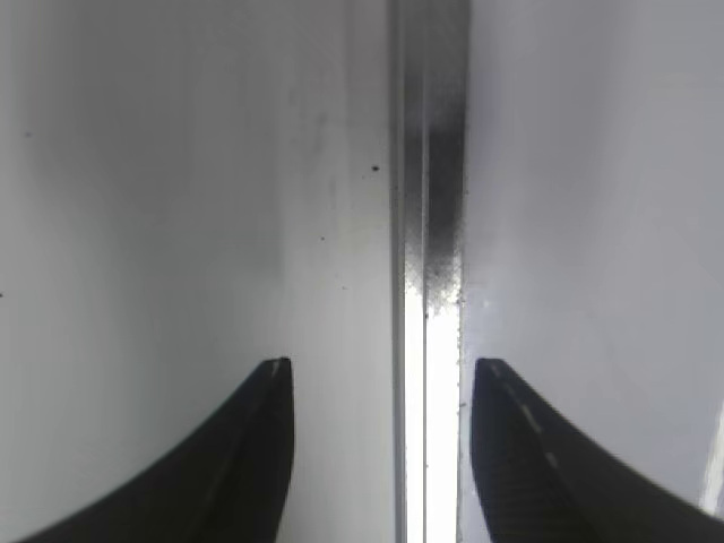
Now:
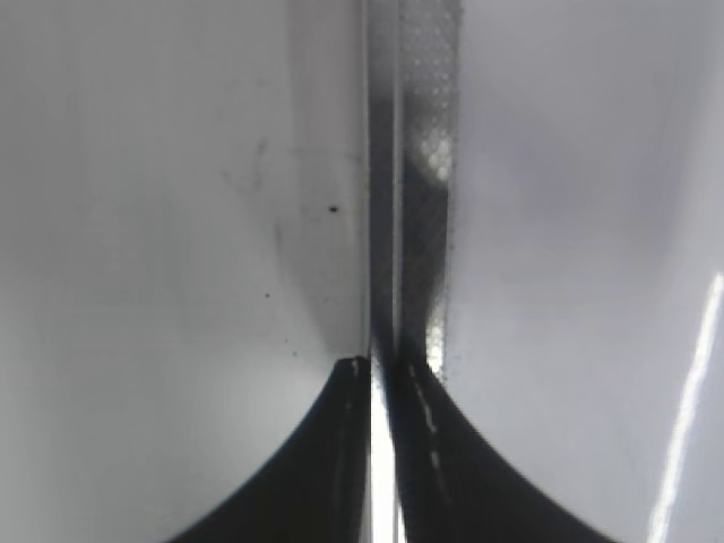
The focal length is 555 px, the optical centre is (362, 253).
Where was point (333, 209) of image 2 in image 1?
[375, 169]
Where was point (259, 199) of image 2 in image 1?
[320, 159]
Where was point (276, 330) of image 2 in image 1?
[330, 266]
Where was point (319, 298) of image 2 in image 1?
[364, 239]
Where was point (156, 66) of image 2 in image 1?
[249, 58]
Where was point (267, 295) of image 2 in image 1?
[323, 237]
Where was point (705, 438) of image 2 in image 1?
[679, 360]
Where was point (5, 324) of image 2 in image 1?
[122, 260]
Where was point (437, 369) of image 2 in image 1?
[456, 297]
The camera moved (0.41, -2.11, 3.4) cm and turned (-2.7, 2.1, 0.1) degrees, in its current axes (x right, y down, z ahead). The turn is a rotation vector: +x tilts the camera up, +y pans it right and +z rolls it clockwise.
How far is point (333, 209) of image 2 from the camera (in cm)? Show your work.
Same point in image 1: (375, 169)
Lens distortion: small
Corrected for the turn = (375, 169) rotated by (2.7, -2.1, -0.1) degrees = (355, 142)
Shift in y = 142 - 209 = -67 px
Pixels from centre = 142 - 253 = -111 px
Depth = (focal length · move down - pixels from centre · move ahead) / shift = (555 · (-2.11) - (-111) · 3.4) / (-67) = (-1171.05 - (-377.4)) / (-67) = -793.65 / (-67) = 11.8 cm
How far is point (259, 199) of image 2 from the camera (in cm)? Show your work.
Same point in image 1: (320, 159)
Lens distortion: small
Corrected for the turn = (320, 159) rotated by (2.7, -2.1, -0.1) degrees = (299, 132)
Shift in y = 132 - 199 = -67 px
Pixels from centre = 132 - 253 = -121 px
Depth = (focal length · move down - pixels from centre · move ahead) / shift = (555 · (-2.11) - (-121) · 3.4) / (-67) = (-1171.05 - (-411.4)) / (-67) = -759.65 / (-67) = 11.3 cm
